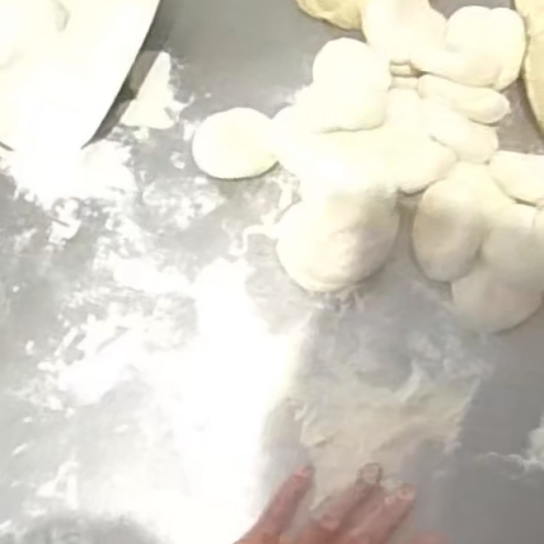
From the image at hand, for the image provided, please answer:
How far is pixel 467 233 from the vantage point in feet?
1.648

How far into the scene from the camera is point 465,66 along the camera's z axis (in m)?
0.552

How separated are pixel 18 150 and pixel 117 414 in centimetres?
22.0

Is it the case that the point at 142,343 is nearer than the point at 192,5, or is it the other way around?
the point at 142,343

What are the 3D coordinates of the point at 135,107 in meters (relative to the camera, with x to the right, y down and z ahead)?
(-0.106, -0.128, 0.587)

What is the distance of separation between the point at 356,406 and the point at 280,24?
12.27 inches

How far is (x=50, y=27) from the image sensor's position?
22.33 inches

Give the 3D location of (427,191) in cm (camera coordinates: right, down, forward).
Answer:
(10.7, -5.5, 51.8)

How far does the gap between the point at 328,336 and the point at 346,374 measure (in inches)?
1.13

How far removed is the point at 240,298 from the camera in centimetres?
52.7

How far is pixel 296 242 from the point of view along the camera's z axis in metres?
0.509

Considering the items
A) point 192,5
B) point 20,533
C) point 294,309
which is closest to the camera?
point 20,533

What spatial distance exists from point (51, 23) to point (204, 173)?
0.162m

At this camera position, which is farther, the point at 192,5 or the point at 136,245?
the point at 192,5

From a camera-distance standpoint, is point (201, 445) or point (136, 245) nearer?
point (201, 445)

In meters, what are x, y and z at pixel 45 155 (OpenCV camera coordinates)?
(-0.169, -0.087, 0.568)

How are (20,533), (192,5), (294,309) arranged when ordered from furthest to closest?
(192,5), (294,309), (20,533)

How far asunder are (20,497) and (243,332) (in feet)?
0.569

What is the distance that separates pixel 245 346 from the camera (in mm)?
516

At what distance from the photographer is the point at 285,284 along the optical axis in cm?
53.0

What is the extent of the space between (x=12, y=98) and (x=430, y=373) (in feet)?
1.193

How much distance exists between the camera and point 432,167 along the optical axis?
1.701 feet

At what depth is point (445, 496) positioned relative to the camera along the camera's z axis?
1.589 feet
